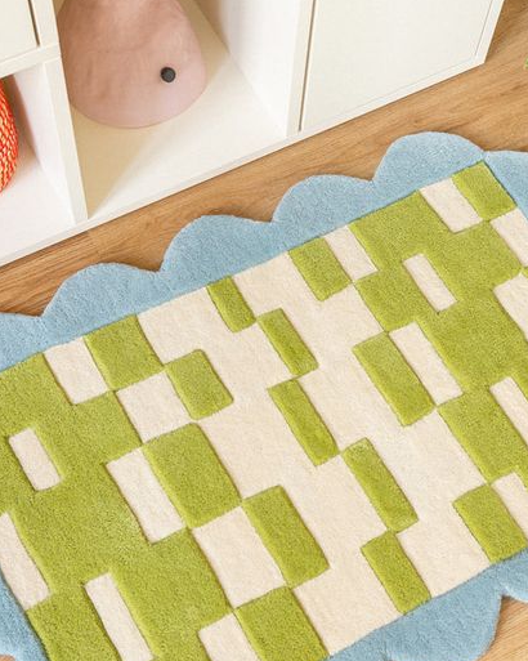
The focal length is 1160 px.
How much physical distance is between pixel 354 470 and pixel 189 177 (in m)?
0.47

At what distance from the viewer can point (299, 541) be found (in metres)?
1.37

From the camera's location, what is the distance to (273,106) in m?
1.62

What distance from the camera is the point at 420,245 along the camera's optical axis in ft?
5.21

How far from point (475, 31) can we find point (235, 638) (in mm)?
914

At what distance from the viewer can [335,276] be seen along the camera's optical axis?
1554 mm

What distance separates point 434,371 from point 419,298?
0.36 ft

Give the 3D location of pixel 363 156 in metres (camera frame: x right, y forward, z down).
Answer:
(0.14, 1.67, -0.25)

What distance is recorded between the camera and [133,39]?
153 cm

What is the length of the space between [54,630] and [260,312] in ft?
1.58

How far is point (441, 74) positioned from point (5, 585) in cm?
95

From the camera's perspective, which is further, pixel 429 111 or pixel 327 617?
pixel 429 111

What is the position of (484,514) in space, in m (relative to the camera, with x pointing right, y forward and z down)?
(0.27, 1.40, 0.23)

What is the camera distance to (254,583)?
1.35 meters

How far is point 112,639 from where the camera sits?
131 cm

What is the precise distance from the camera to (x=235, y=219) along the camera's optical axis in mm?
1589

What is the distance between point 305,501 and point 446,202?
493mm

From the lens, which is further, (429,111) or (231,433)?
(429,111)

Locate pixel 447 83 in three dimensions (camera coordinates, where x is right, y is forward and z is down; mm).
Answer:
(275, 1741, -370)

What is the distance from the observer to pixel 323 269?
156 centimetres
